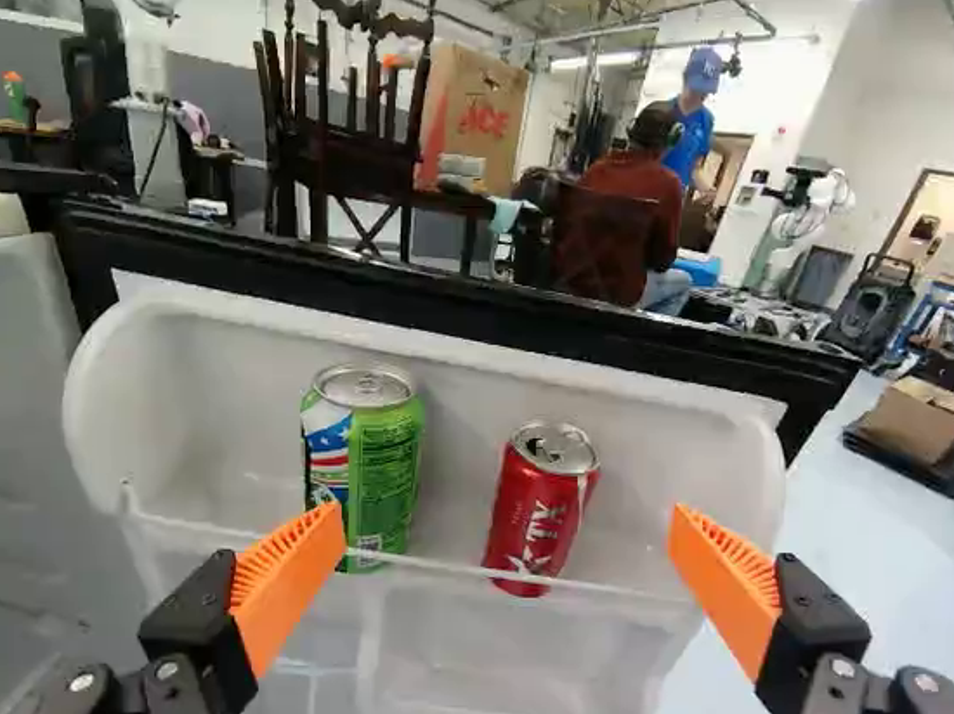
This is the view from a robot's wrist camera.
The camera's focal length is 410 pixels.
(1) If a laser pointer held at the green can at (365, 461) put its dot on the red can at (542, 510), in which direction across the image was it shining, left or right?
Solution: Right.
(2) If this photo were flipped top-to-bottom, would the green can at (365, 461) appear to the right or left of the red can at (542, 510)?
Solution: Left.
